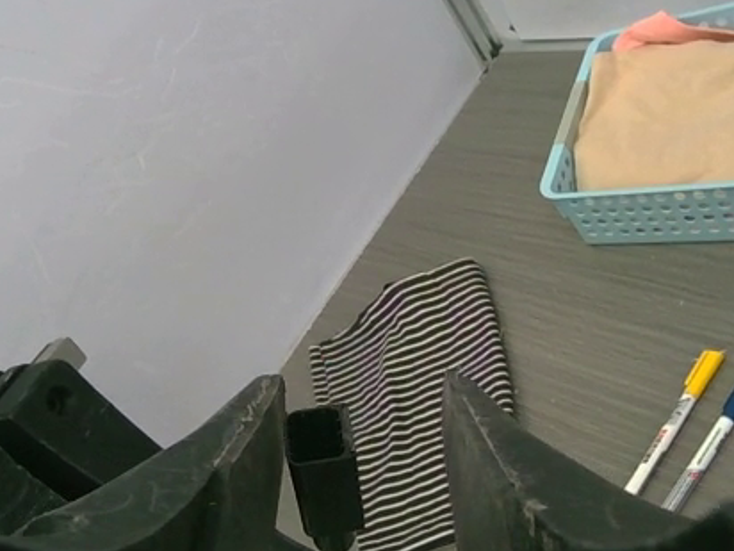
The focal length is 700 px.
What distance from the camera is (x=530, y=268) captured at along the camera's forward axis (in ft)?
2.24

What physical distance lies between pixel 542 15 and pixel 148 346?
2.018 ft

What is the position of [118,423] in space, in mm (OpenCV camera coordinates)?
(-65, 39, 180)

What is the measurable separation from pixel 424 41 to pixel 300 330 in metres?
0.40

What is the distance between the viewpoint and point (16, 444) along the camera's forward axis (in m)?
0.16

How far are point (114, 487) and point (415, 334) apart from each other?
0.61 m

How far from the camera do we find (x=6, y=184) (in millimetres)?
638

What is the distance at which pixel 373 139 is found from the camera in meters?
0.89

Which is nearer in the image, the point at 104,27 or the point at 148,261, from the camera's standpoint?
the point at 104,27

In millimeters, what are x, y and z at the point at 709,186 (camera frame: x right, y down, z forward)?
(255, -66, 519)

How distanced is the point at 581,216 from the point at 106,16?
47.6cm

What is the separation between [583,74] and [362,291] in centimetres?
32.7

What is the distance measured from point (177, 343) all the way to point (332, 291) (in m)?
0.21

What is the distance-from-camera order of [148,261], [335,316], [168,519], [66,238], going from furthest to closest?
[335,316]
[148,261]
[66,238]
[168,519]

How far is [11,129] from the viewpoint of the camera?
631 millimetres

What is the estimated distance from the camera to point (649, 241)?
613 millimetres

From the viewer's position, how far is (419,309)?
2.291 ft

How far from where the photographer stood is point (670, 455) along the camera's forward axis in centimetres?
50.3

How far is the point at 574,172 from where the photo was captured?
0.63 metres

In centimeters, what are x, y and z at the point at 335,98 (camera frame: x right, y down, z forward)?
(-3.7, -21.0, 84.5)

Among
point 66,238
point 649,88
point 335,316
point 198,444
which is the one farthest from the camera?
point 335,316

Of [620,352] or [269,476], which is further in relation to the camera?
[620,352]

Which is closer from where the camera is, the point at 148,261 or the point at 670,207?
the point at 670,207
